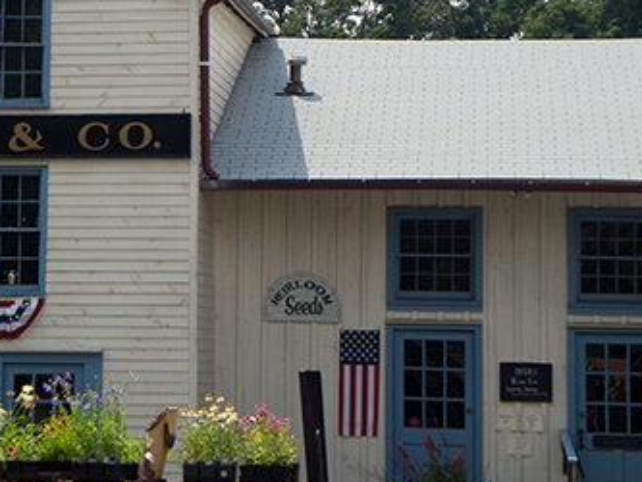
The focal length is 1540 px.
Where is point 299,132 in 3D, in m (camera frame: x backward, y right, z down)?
(-18.25, -0.25, -1.29)

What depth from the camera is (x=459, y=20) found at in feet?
147

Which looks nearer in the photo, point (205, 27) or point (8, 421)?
point (8, 421)

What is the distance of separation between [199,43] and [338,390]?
13.9ft

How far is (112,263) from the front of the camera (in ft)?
54.4

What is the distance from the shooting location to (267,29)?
21192 millimetres

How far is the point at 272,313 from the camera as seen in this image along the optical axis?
58.3 ft

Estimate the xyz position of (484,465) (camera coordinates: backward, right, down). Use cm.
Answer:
(-1758, 183, 253)

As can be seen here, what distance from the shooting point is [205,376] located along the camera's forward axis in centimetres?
1714

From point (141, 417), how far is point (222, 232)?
2574mm

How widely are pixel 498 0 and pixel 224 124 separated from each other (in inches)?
1107

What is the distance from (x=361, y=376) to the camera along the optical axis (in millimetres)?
17673

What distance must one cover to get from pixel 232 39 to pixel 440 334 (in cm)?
470

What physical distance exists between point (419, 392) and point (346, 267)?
1.65 meters

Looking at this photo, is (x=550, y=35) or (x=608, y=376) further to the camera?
(x=550, y=35)

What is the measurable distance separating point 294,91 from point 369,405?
13.9 feet

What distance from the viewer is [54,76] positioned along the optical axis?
55.3 feet

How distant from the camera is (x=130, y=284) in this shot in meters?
16.6

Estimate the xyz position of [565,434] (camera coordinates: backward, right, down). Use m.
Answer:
(-17.34, 2.69, 2.14)

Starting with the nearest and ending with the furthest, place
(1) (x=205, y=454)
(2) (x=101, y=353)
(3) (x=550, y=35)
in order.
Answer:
(1) (x=205, y=454)
(2) (x=101, y=353)
(3) (x=550, y=35)

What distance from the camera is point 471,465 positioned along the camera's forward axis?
1758 centimetres

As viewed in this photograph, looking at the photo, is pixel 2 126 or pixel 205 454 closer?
pixel 205 454

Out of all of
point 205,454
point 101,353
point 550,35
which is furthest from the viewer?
point 550,35
